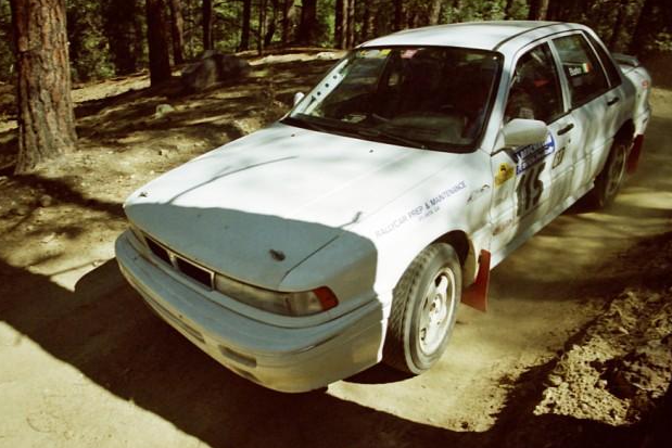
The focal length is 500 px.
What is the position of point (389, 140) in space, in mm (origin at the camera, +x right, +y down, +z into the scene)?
(365, -573, 3432)

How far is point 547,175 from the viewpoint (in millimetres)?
3899

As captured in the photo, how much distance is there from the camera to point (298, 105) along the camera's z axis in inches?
164

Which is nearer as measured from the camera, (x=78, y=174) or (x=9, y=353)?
(x=9, y=353)

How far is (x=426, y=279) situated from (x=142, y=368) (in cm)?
197

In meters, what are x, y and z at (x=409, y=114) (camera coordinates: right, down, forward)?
(0.54, -0.80, 3.64)

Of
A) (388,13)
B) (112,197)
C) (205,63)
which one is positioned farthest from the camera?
(388,13)

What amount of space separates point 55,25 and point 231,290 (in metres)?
4.82

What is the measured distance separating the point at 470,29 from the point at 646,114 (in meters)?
2.84

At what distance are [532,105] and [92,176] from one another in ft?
15.9

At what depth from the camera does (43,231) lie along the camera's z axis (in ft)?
16.3

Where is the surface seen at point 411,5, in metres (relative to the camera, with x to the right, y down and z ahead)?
(2.18, -6.27, 14.40)

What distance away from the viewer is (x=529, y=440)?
2.50 meters

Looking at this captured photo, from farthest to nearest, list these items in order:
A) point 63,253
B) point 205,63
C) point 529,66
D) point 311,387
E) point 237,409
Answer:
point 205,63 → point 63,253 → point 529,66 → point 237,409 → point 311,387

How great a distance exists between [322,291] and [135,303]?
87.0 inches

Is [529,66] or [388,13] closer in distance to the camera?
[529,66]

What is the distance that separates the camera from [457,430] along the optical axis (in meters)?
2.78

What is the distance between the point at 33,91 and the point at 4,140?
17.6 ft

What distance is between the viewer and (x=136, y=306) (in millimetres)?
3912

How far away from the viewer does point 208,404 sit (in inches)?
119

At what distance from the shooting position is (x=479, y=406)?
9.68ft

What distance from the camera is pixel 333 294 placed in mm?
2414

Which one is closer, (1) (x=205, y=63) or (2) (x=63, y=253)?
(2) (x=63, y=253)
